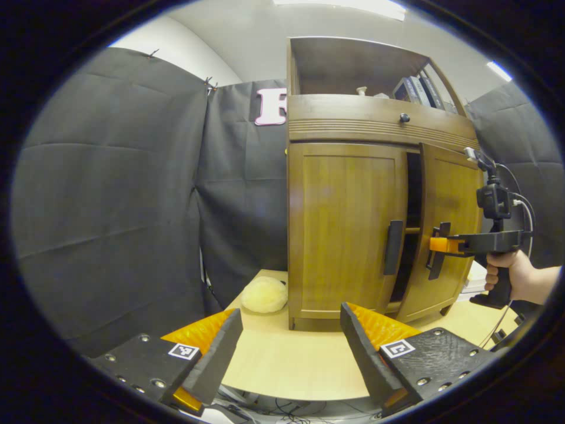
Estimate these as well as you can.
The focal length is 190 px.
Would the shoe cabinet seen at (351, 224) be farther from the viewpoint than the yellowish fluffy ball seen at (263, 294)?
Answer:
no
